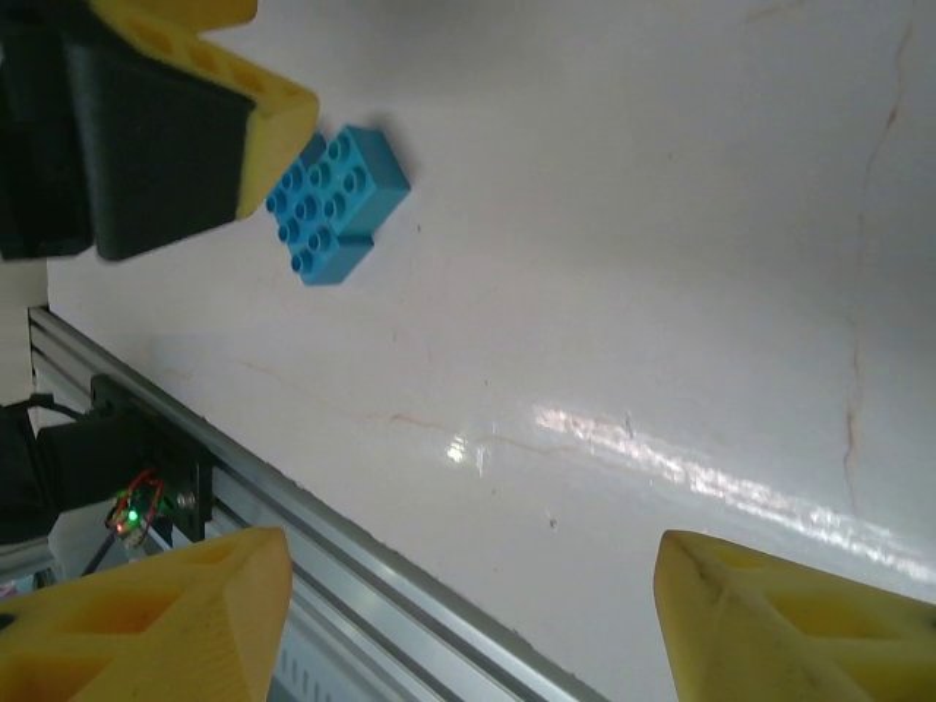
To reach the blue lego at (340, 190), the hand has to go left.
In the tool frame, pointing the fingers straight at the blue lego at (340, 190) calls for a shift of 53 millimeters to the left and 26 millimeters up.
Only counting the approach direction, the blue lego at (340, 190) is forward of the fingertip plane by 166 millimeters.
